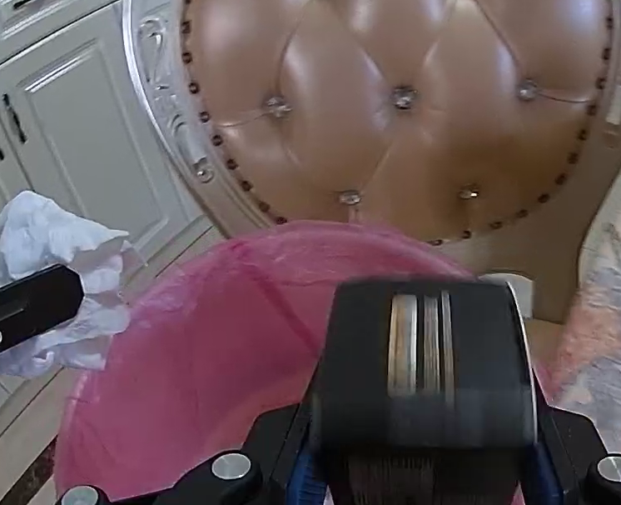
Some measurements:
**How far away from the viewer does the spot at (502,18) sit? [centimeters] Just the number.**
40.9

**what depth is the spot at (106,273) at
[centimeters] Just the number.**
17.8

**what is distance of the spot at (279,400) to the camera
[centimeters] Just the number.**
38.2

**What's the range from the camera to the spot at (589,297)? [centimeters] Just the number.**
27.4

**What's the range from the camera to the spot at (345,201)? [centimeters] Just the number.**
55.2

